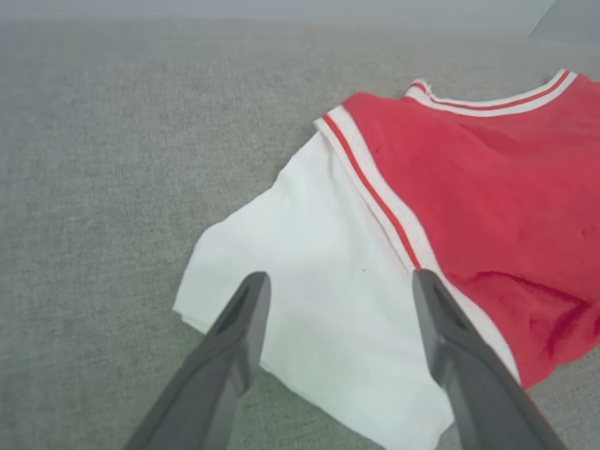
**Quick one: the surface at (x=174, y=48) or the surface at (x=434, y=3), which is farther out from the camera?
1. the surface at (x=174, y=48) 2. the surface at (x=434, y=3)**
2

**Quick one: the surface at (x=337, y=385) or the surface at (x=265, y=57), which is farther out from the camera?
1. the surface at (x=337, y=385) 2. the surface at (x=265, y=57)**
2

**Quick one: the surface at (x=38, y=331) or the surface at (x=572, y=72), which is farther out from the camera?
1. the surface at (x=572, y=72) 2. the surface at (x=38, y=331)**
1

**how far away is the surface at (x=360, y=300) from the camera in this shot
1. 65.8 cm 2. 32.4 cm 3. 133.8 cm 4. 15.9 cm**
4

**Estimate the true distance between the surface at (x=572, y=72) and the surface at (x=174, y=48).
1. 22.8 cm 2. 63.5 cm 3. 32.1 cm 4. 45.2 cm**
3

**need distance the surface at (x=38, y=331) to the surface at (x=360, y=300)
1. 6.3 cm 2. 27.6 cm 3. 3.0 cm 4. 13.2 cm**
4

